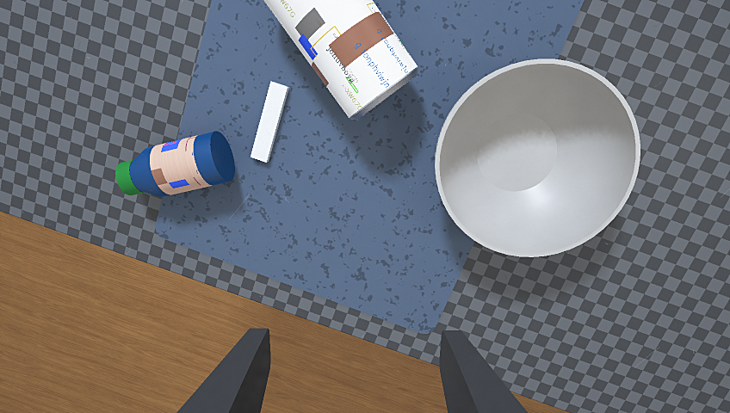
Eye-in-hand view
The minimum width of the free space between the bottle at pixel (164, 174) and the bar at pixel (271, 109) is 2 cm.
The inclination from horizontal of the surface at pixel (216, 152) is 90°.
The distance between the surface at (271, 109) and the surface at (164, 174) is 10 cm.
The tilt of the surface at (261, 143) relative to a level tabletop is 0°.
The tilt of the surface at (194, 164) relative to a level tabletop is 1°.
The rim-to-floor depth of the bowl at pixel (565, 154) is 6 cm.
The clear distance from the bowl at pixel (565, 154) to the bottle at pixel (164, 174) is 18 cm.
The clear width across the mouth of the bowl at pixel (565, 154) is 14 cm.
